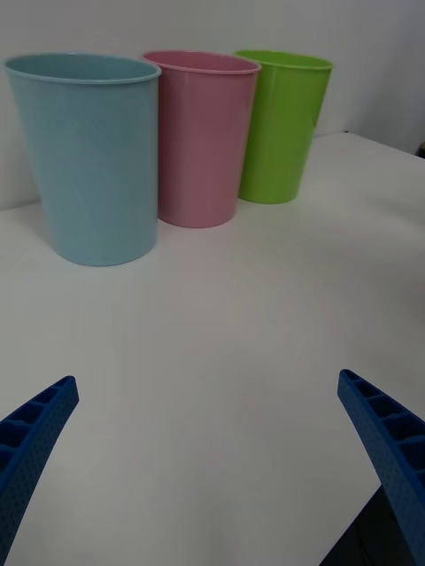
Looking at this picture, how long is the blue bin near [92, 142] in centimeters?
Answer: I make the blue bin near [92, 142] about 26.1cm.
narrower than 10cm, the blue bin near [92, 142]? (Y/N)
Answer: N.
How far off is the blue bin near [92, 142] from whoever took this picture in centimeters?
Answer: 35.8cm, roughly.
